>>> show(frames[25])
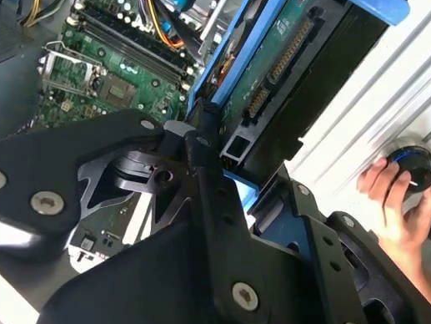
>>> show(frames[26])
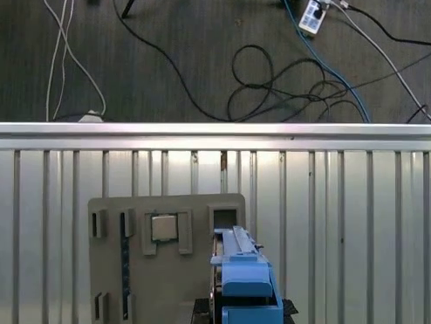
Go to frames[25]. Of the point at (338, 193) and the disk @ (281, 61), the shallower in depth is the disk @ (281, 61).
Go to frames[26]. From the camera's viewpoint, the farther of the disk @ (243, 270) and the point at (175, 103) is the point at (175, 103).
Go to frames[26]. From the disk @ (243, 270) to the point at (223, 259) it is 17 millimetres.
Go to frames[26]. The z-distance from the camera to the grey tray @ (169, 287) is 448 millimetres.
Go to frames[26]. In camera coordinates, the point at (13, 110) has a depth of 1325 millimetres.
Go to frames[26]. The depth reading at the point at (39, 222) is 462 millimetres.
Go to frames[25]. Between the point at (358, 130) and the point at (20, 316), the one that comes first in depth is the point at (20, 316).
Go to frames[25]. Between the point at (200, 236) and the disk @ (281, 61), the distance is 65 millimetres.
